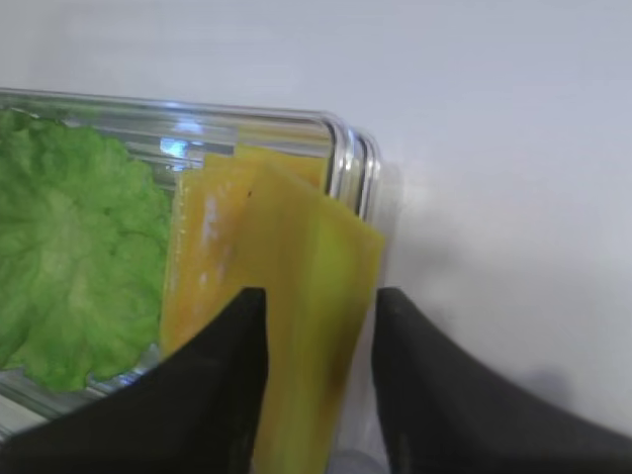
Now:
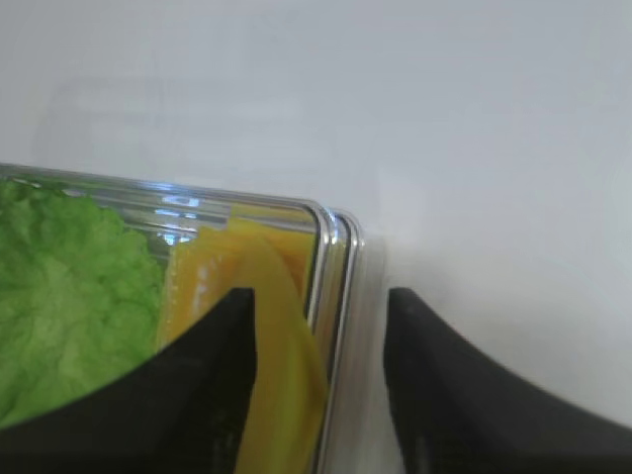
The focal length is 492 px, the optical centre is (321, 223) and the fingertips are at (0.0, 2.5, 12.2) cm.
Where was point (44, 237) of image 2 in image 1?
[46, 168]
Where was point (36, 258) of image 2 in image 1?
[39, 190]
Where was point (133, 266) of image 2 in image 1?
[139, 197]
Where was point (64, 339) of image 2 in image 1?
[72, 272]
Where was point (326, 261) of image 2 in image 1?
[341, 180]
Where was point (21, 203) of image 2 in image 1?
[20, 133]
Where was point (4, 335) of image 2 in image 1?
[11, 269]
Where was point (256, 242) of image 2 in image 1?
[266, 170]
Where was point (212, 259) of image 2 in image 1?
[220, 186]
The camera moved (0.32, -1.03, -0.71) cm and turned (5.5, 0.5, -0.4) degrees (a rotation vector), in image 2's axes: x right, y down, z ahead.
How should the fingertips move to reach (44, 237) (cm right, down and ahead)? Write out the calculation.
Same point in image 1: (46, 168)
Lens distortion: small, but there's too little parallax to triangulate reliably
Depth ≈ 23.3 cm
Right of the camera ≈ -12.9 cm
Down from the camera ≈ 0.6 cm
Offset = (right, down, depth) - fingertips = (-12.9, 0.6, 23.3) - (0.0, 2.5, 12.2) = (-12.9, -1.9, 11.1) cm
Between the fingers? no
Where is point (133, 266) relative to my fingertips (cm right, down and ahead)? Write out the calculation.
Same point in image 1: (139, 197)
Lens distortion: small
Without the rotation = (139, 197) rotated by (-5.5, -0.5, 0.4) degrees = (134, 243)
Parallax in y = 243 - 266 = -23 px
Pixels from centre = 243 - 223 = 20 px
Depth = (focal length · move down - pixels from centre · move ahead) / parallax = (492 · (-1.03) - 20 · (-0.71)) / (-23) = (-506.76 - (-14.2)) / (-23) = -492.56 / (-23) = 21.4 cm
Right of the camera = (x - centre x) · depth / focal length = (133 - 321) · 21.4 / 492 = -8.2 cm
Down from the camera = (y - centre y) · depth / focal length = (266 - 223) · 21.4 / 492 = 1.9 cm
Offset = (right, down, depth) - fingertips = (-8.2, 1.9, 21.4) - (0.0, 2.5, 12.2) = (-8.2, -0.6, 9.2) cm
Between the fingers? no
